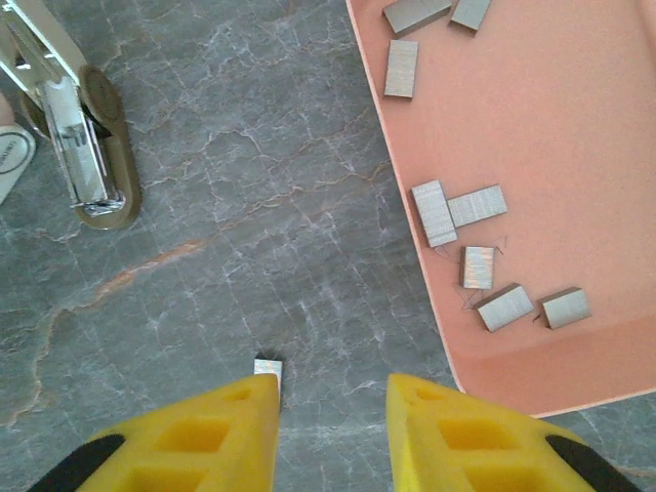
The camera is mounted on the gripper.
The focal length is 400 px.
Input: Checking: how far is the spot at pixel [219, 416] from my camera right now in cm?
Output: 7.0cm.
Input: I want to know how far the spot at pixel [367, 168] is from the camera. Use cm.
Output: 17.6cm.
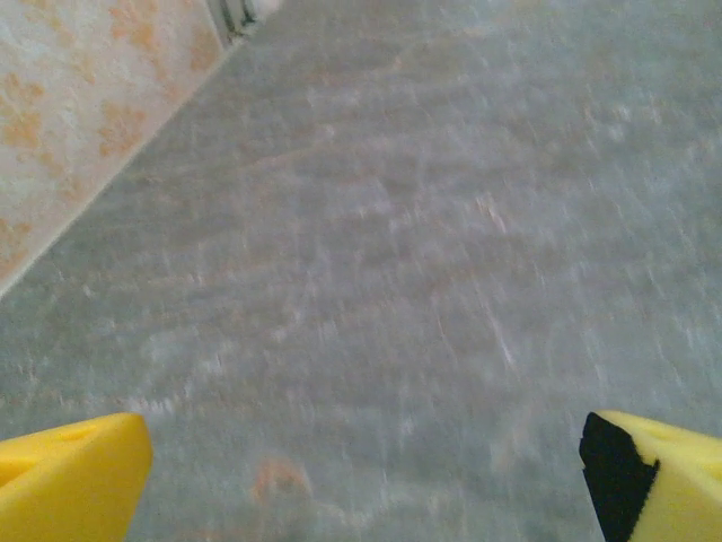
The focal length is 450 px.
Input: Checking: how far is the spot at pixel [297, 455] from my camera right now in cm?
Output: 14.5cm.
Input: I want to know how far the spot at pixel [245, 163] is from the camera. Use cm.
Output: 25.9cm.
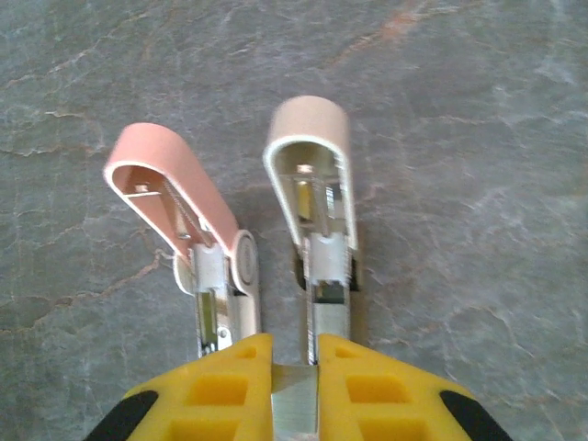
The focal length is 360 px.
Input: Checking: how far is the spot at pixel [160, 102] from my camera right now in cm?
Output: 17.9cm.
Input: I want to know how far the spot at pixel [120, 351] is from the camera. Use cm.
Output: 17.4cm.
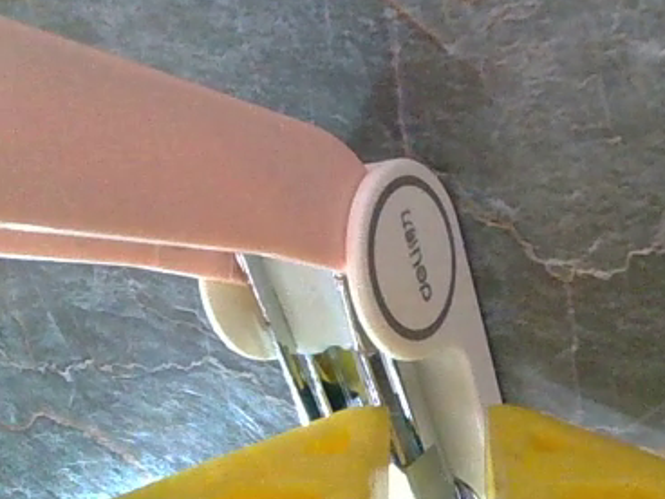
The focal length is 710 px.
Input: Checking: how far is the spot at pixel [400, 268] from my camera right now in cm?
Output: 8.9cm.
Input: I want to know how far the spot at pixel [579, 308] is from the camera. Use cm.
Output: 9.6cm.
